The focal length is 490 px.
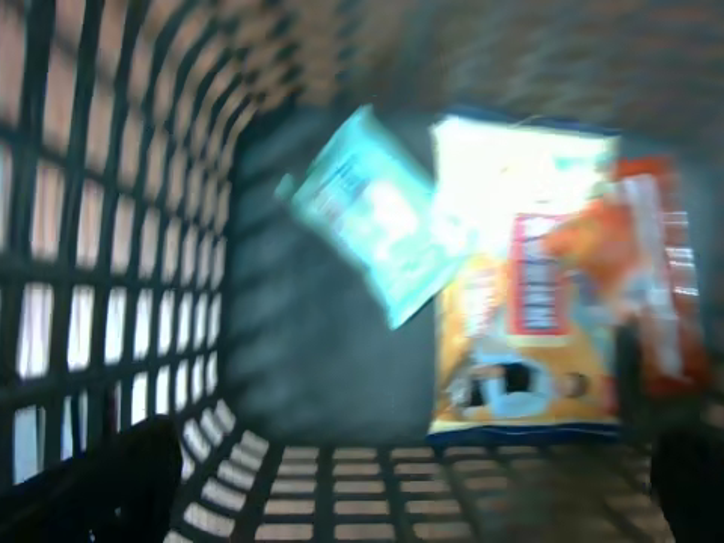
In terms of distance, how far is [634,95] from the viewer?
0.298 m

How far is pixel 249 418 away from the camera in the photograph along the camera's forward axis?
12.85 inches

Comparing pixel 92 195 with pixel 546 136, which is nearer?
pixel 92 195

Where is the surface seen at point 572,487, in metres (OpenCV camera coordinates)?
(0.121, 0.124, 0.268)

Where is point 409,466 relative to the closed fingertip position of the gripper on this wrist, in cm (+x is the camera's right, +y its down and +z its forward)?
(1.9, 8.2, 19.5)

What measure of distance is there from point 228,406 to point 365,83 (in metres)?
0.220

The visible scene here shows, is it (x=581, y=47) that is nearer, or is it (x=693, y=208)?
(x=581, y=47)

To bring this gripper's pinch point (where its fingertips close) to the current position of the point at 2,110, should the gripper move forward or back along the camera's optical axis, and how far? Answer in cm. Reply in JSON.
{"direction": "forward", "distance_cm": 4.7}

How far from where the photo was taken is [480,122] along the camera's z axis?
0.331 m

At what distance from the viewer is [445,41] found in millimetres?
261

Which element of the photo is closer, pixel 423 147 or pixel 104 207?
pixel 104 207

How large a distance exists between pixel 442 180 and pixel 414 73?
0.074 metres

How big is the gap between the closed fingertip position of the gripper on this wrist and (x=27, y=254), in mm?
125

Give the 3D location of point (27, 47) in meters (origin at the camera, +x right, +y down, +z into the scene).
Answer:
(-0.093, -0.063, 0.147)

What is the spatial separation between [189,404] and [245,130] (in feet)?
0.575

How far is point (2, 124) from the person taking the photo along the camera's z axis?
0.466ft

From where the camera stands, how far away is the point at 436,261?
0.324 metres

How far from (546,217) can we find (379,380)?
15.9 cm

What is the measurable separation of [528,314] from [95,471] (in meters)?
0.278

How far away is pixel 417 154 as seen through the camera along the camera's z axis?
339 millimetres

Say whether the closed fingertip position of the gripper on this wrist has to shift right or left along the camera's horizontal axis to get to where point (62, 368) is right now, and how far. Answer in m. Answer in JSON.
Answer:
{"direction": "left", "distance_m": 0.104}

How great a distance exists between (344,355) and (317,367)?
0.020 m

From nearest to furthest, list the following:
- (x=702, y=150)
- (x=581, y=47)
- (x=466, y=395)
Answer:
(x=581, y=47) < (x=466, y=395) < (x=702, y=150)

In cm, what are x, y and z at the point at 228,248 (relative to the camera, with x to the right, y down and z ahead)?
(-8.4, -1.5, 32.5)

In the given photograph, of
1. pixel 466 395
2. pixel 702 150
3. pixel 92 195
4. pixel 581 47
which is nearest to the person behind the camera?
pixel 92 195

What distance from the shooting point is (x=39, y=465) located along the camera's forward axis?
0.155 m

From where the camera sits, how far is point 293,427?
0.328 m
